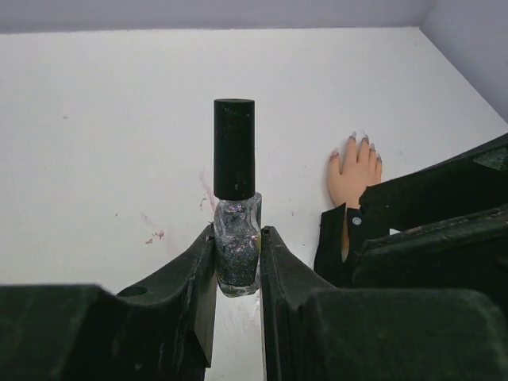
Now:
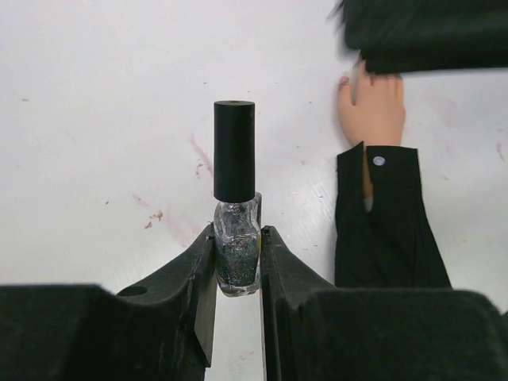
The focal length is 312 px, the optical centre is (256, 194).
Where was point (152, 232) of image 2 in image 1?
[151, 248]
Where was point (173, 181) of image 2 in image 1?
[178, 208]
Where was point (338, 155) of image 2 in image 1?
[323, 213]
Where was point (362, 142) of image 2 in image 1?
[344, 204]
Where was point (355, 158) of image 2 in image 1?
[337, 215]
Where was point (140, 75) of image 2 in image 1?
[167, 117]
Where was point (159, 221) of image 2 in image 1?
[160, 240]
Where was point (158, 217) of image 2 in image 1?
[159, 235]
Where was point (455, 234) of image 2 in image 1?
hidden
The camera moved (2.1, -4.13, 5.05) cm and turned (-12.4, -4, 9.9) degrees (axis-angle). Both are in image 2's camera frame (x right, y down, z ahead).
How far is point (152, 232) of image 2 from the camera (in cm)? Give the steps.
In image 1: (151, 248)
Lens distortion: small
With the camera's turn undone = (151, 248) rotated by (12.4, 4, -9.9) degrees = (181, 195)
Parallax in y = 195 - 232 = -37 px
Pixels from centre = 195 - 194 = 1 px
Depth = (focal length · move down - pixels from centre · move ahead) / parallax = (312 · (-4.13) - 1 · 5.05) / (-37) = (-1288.56 - 5.05) / (-37) = -1293.61 / (-37) = 35.0 cm
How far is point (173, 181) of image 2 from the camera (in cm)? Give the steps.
In image 1: (178, 208)
Lens distortion: small
With the camera's turn undone = (178, 208) rotated by (12.4, 4, -9.9) degrees = (198, 152)
Parallax in y = 152 - 181 = -29 px
Pixels from centre = 152 - 194 = -42 px
Depth = (focal length · move down - pixels from centre · move ahead) / parallax = (312 · (-4.13) - (-42) · 5.05) / (-29) = (-1288.56 - (-212.1)) / (-29) = -1076.46 / (-29) = 37.1 cm
